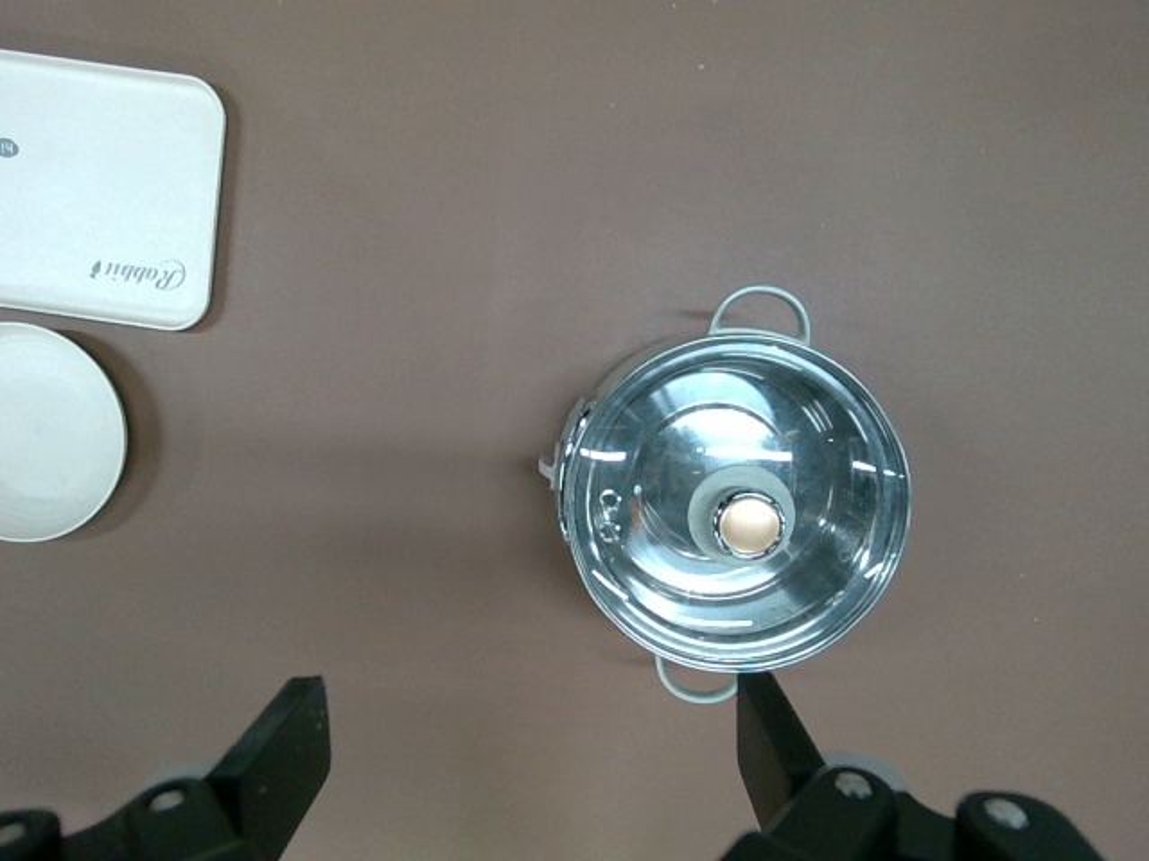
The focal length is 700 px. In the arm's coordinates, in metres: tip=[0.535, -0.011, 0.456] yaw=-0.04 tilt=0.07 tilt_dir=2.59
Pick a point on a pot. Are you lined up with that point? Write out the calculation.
Pot: pixel (727, 476)
Spot straight below the gripper: (589, 478)
Error right in the image ~ 0.092 m
Error up in the image ~ 0.007 m
Image right, in the arm's axes = (cos(yaw), sin(yaw)) = (cos(-0.04), sin(-0.04)) = (0.999, -0.040)
Image up, in the arm's axes = (-sin(yaw), cos(yaw)) = (0.040, 0.999)
Move = error right * image right + error up * image up = 0.092 * (0.999, -0.040) + 0.007 * (0.040, 0.999) = (0.092, 0.003) m
New position = tip + move = (0.535, -0.011) + (0.092, 0.003) = (0.627, -0.008) m
Length of the move = sqrt(0.092**2 + 0.003**2) = 0.092 m
Lined up (within 0.02 m)? 0.092 >= 0.02, so no
